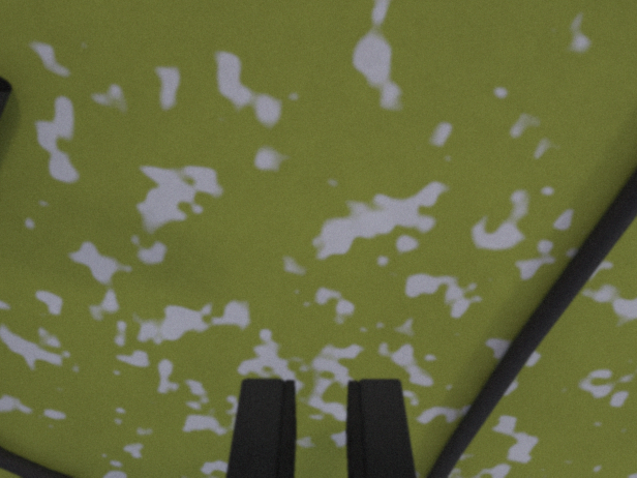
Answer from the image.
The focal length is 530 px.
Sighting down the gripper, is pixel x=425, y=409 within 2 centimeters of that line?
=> nope
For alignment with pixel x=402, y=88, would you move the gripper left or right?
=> right
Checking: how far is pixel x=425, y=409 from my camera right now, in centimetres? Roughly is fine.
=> 12 centimeters
